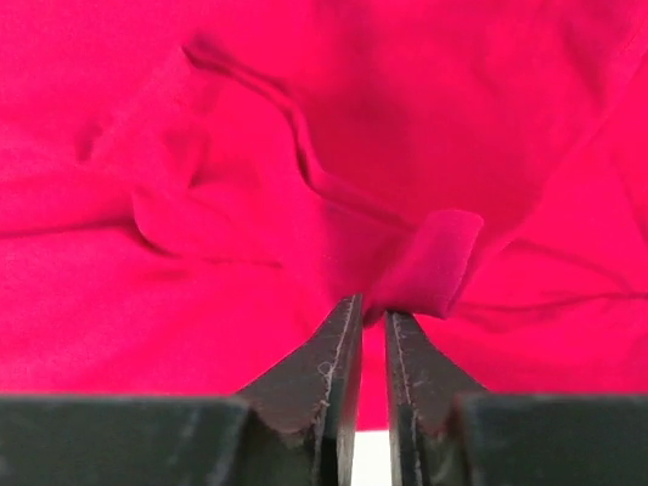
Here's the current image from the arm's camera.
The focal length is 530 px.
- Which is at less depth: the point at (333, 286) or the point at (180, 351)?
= point at (333, 286)
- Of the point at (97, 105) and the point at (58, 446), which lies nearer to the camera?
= point at (58, 446)
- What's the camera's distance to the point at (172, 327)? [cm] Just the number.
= 25.5
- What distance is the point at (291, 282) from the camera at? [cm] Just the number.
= 23.3
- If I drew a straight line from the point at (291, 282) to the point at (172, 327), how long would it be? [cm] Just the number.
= 6.5
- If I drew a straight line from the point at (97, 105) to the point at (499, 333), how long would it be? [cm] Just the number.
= 19.1
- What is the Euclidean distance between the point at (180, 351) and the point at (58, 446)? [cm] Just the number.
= 23.6
